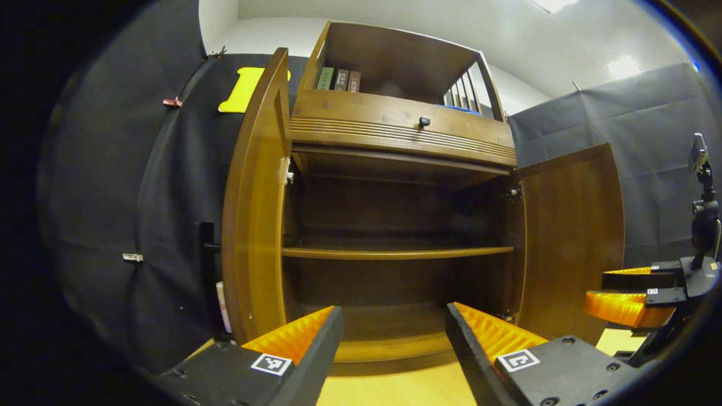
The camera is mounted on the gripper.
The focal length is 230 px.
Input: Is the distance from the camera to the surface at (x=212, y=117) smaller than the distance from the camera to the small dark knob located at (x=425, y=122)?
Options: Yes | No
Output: No
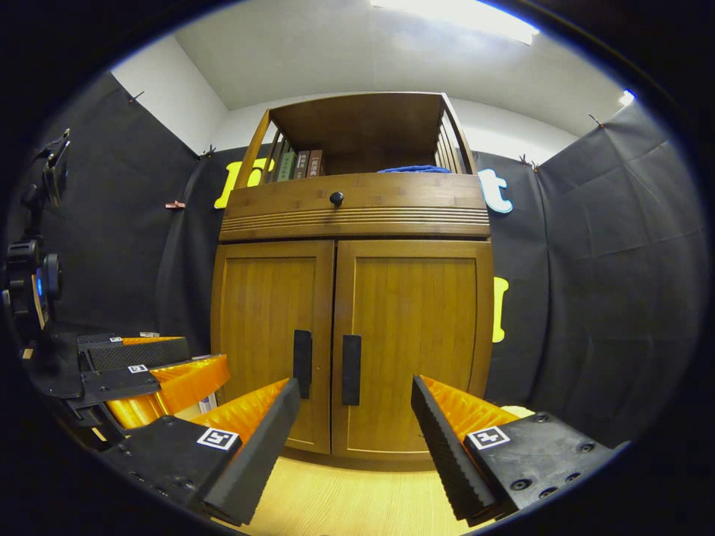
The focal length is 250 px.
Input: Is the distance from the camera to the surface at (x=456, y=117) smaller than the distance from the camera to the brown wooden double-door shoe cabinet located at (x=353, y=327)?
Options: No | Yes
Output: No
